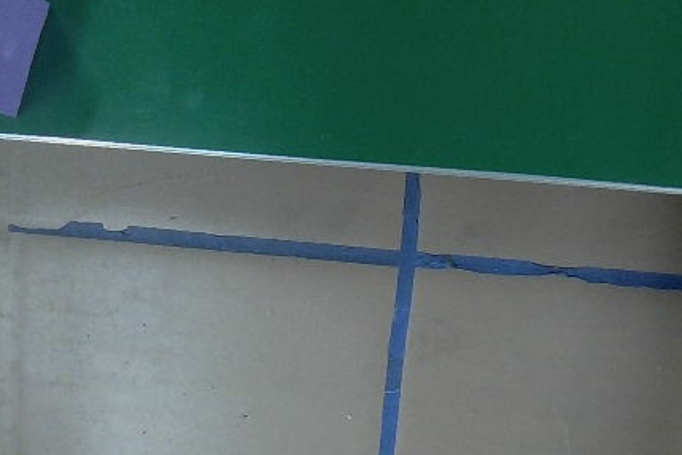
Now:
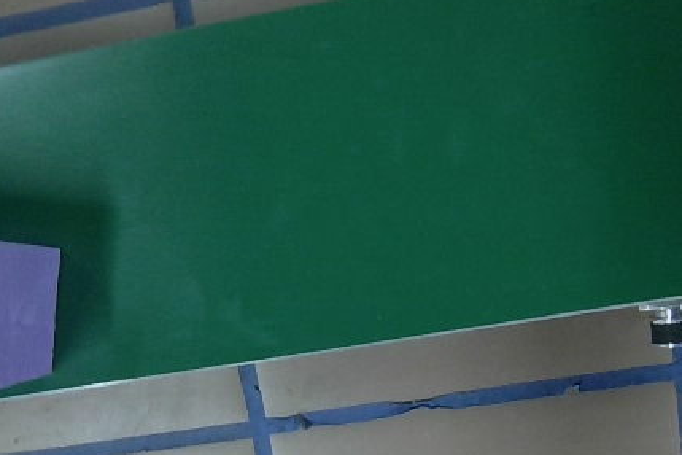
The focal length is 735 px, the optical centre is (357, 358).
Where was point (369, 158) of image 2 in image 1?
[621, 11]
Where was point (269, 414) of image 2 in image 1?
[420, 248]
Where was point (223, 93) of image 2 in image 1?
out of view
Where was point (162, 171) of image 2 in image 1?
out of view
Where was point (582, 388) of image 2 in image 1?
out of view
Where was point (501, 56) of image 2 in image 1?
out of view
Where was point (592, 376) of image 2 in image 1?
out of view
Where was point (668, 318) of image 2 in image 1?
out of view
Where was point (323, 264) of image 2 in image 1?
[552, 98]
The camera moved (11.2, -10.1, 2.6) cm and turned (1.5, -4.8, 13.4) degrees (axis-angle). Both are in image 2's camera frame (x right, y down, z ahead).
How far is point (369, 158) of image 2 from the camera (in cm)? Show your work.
Match in image 1: (621, 11)
Lens distortion: small
Without the rotation = (621, 11) rotated by (-1.5, 4.8, -13.4) degrees = (600, -35)
Parallax in x = 600 − 369 = 231 px
Pixels from centre = 600 − 357 = 243 px
Depth = (focal length × move right − pixels from centre × move ahead) / parallax = (735 × 11.2 − 243 × 2.6) / 231 = (8232 − 631.8) / 231 = 7600.2 / 231 = 32.9 cm
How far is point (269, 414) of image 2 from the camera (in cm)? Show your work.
Match in image 1: (420, 248)
Lens distortion: small
Without the rotation = (420, 248) rotated by (-1.5, 4.8, -13.4) degrees = (456, 248)
Parallax in x = 456 − 269 = 187 px
Pixels from centre = 456 − 357 = 99 px
Depth = (focal length × move right − pixels from centre × move ahead) / parallax = (735 × 11.2 − 99 × 2.6) / 187 = (8232 − 257.4) / 187 = 7974.6 / 187 = 42.6 cm
